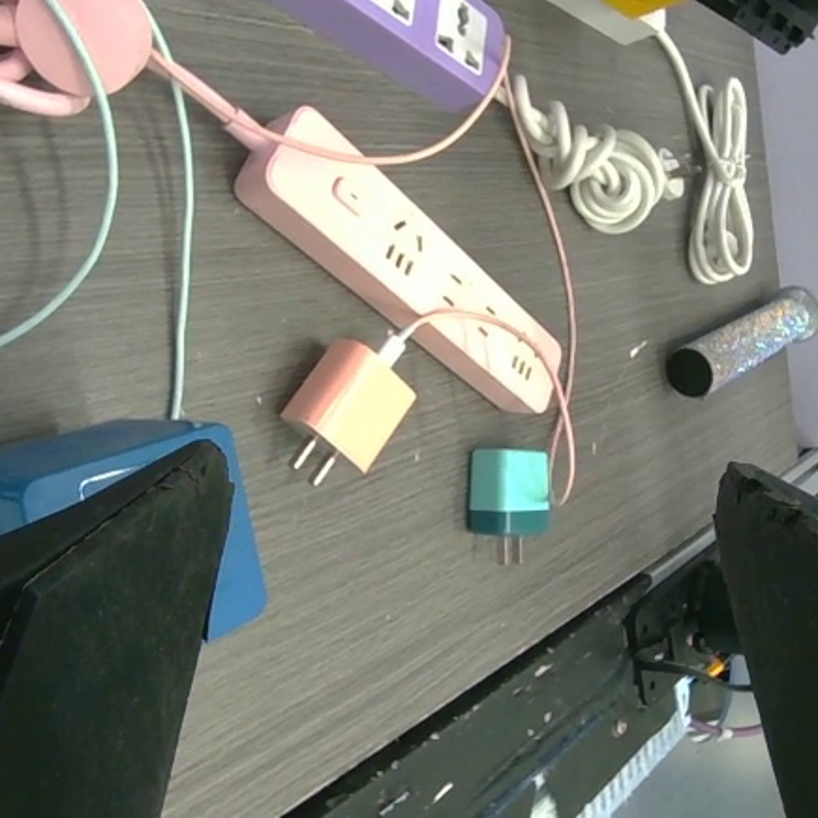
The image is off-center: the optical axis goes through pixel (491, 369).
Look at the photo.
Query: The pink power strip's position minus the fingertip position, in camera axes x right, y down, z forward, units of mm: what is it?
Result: -62, -86, 190
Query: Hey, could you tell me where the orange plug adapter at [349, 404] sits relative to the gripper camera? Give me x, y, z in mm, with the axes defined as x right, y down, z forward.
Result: -59, 14, 337
